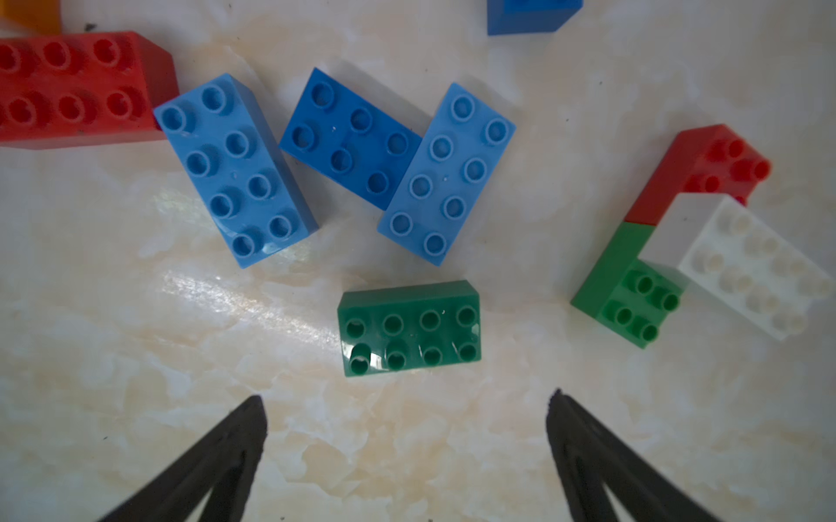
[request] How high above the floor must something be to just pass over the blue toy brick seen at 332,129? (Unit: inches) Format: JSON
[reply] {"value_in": 0.9}
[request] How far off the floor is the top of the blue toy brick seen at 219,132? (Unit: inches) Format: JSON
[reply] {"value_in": 1.0}
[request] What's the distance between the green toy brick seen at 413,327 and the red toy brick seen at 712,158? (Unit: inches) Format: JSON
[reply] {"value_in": 6.0}
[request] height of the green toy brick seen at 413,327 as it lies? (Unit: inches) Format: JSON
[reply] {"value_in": 1.0}
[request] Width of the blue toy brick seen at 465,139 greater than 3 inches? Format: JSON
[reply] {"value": false}
